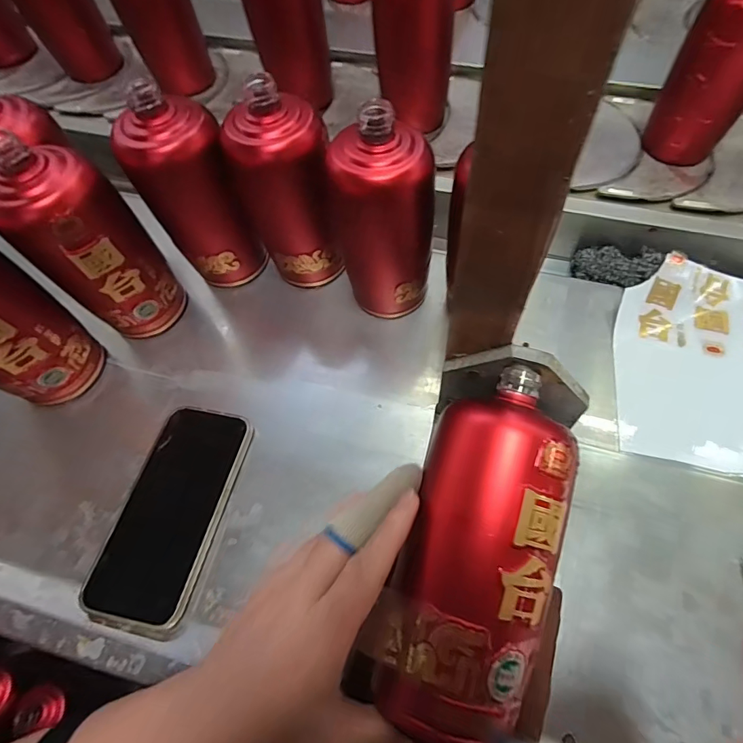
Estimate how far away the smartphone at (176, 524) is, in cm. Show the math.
Opposite edges: (209, 410), (124, 631)
Real size across the view ≈ 18.4 cm
Size in pixels = √((209 - 124)² + (631 - 410)²) = 237 px
Focal length ≈ 440 px
Depth = focal length · real size / size in pixels = 440 · 18.4 / 237 = 34.2 cm
